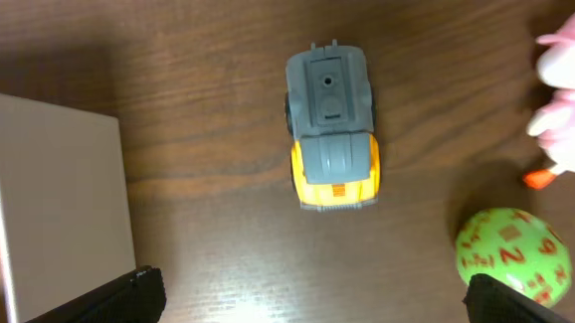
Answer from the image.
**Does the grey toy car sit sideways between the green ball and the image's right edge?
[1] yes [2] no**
2

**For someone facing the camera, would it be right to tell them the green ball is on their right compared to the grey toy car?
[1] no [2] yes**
1

